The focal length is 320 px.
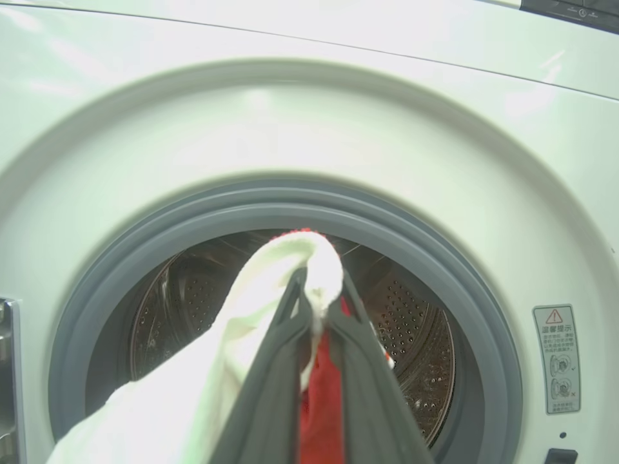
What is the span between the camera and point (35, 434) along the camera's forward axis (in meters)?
0.204

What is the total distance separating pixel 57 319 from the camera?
193mm

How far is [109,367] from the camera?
22.0cm

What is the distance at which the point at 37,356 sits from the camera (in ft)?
0.644

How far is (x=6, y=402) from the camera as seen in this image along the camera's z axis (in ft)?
0.659

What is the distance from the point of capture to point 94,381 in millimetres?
209

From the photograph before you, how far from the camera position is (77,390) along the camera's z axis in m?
0.199

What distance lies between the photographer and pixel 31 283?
0.190 meters
